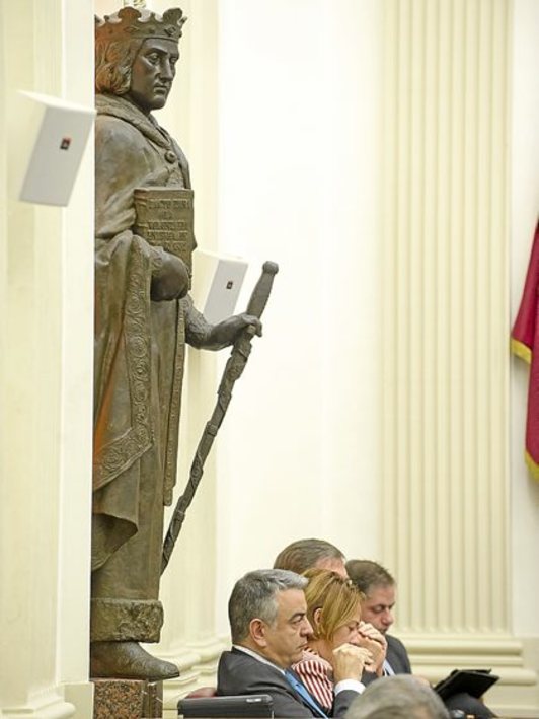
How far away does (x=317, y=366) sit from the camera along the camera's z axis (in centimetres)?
2035

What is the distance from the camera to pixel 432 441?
20.2 m

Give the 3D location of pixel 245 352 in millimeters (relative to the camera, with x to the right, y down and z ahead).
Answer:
(-99, -29, 14321)

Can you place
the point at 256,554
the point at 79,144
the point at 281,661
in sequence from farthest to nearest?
the point at 256,554, the point at 281,661, the point at 79,144

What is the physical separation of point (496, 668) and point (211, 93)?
3892 mm

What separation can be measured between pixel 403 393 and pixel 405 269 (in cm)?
74

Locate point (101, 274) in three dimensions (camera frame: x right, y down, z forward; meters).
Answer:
(-0.61, -0.31, 12.53)

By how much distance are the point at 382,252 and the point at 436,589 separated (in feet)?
6.66

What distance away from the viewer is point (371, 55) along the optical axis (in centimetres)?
2072

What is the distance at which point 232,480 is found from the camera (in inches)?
754

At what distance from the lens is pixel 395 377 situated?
2033cm

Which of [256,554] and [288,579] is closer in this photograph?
[288,579]

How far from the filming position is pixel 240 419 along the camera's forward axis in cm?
1943

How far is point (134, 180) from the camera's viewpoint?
1277cm

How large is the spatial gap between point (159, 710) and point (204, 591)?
4.86 metres

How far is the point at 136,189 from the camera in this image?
41.8 ft

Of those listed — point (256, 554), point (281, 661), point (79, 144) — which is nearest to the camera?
point (79, 144)

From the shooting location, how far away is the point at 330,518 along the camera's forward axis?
20348 mm

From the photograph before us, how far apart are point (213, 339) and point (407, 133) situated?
6.52m

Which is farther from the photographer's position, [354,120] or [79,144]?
[354,120]

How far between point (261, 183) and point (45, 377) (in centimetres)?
885

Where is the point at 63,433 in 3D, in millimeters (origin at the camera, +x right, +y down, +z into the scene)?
(-691, 248, 11554)

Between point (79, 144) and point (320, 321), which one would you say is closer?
point (79, 144)
